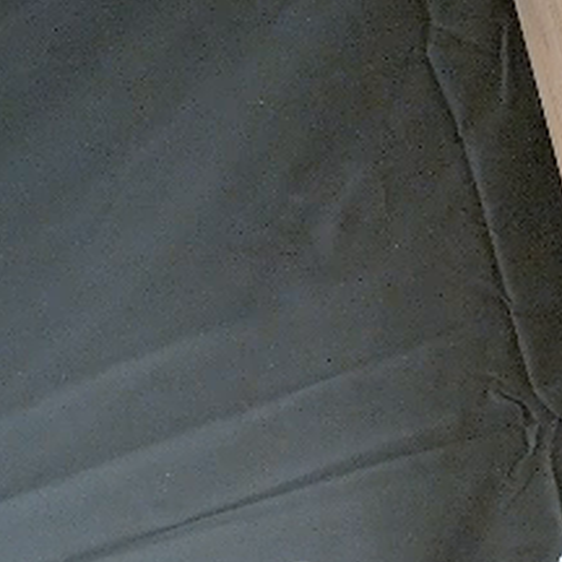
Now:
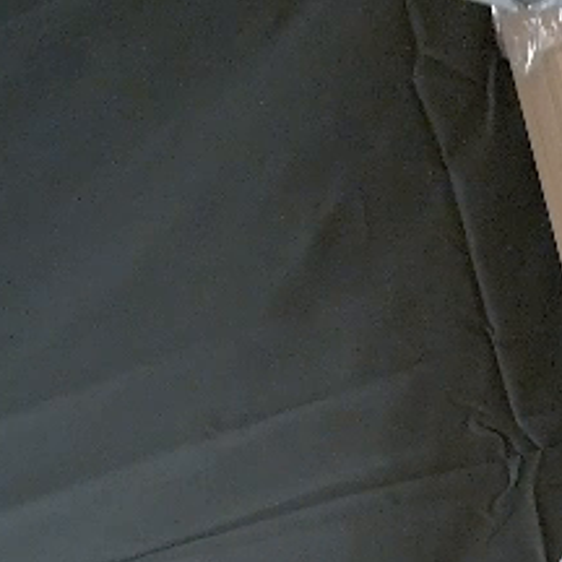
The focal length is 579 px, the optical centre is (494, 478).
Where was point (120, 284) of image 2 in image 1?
[150, 265]
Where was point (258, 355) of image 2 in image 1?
[285, 330]
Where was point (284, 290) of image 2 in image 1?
[307, 266]
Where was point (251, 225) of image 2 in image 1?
[272, 202]
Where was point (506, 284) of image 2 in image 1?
[522, 256]
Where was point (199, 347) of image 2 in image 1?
[227, 324]
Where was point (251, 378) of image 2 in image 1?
[278, 353]
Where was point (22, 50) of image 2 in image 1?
[41, 33]
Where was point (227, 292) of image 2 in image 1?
[253, 270]
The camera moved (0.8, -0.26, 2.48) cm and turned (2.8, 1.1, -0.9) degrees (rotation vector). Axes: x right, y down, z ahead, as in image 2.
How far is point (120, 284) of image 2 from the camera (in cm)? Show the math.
Match in image 1: (150, 265)
Lens distortion: small, but non-square pixels can throw off triangulation
Estimated depth ~ 59.8 cm
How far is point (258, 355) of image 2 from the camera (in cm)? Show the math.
Match in image 1: (285, 330)
Lens distortion: small, but non-square pixels can throw off triangulation
Estimated depth ~ 56.7 cm
